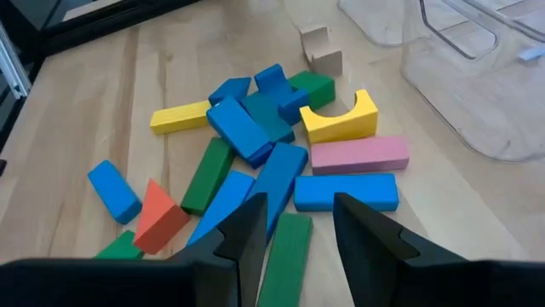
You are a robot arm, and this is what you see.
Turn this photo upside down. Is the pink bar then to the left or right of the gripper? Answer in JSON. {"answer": "left"}
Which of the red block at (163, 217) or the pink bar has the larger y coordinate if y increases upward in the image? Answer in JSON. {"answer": "the pink bar"}
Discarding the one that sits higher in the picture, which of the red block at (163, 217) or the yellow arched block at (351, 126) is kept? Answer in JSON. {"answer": "the red block"}
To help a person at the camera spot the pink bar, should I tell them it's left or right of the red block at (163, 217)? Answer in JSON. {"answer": "right"}
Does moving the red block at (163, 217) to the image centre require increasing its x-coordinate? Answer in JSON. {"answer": "yes"}
